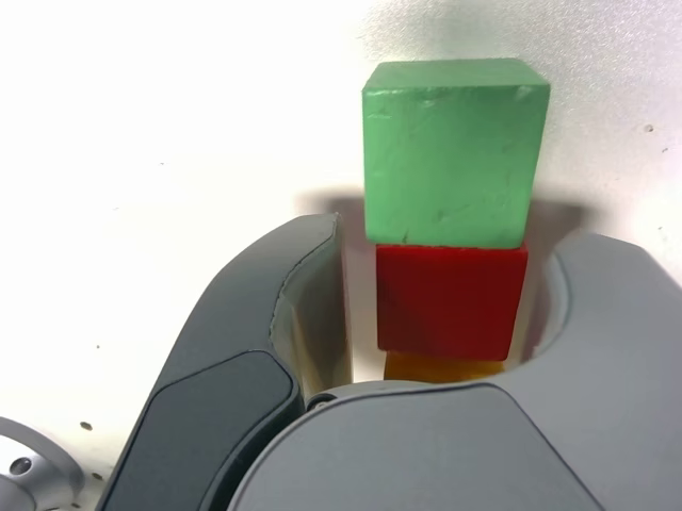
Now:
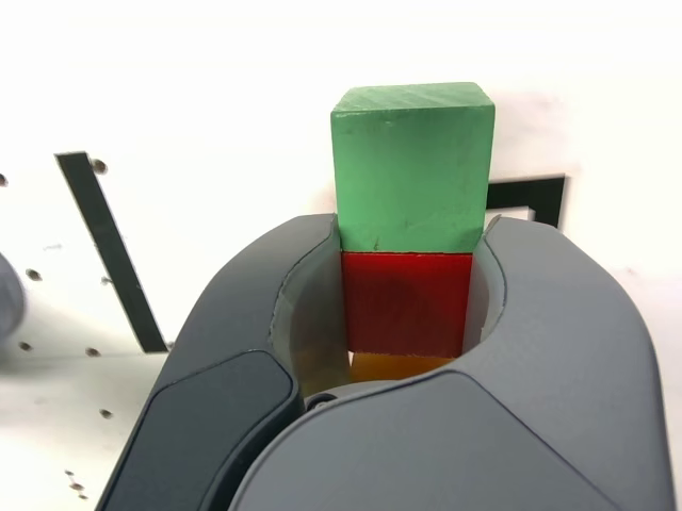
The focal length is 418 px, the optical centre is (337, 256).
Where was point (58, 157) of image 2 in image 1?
hidden
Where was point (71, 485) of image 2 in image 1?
out of view
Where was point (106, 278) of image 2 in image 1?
hidden
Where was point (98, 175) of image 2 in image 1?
hidden
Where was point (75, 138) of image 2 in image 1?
hidden
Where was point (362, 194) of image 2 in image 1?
moved
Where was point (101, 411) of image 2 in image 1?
out of view
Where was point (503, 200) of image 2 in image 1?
out of view
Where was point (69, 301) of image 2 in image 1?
hidden
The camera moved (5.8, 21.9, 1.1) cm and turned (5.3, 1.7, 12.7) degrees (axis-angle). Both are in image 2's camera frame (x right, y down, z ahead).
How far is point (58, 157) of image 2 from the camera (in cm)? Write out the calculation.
In image 1: hidden, so can't triangulate
Estimated depth ≈ 23.7 cm
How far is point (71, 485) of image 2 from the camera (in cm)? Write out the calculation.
In image 1: out of view, so can't triangulate
Estimated depth ≈ 39.2 cm
